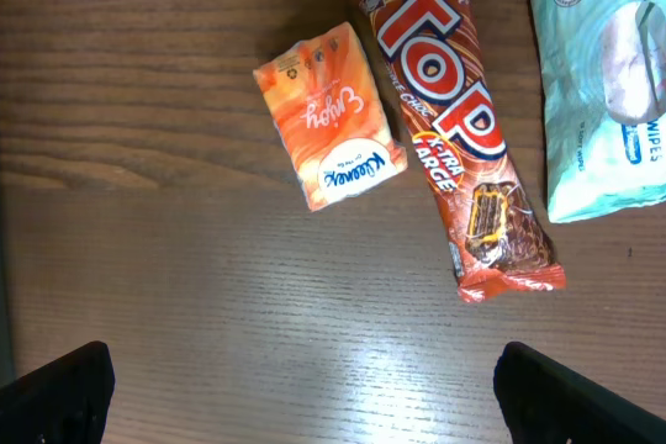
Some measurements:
For the fingertips to be even with the pale green packet at (622, 165), the arm must advance 88 millimeters.
For the fingertips to be even with the orange packet at (317, 86), the arm must advance 121 millimeters.
The lateral move that lines the hand up with the orange packet at (317, 86) is 7 millimeters to the right.
The lateral offset of the pale green packet at (622, 165) from the gripper fingertips is 134 millimeters to the right.
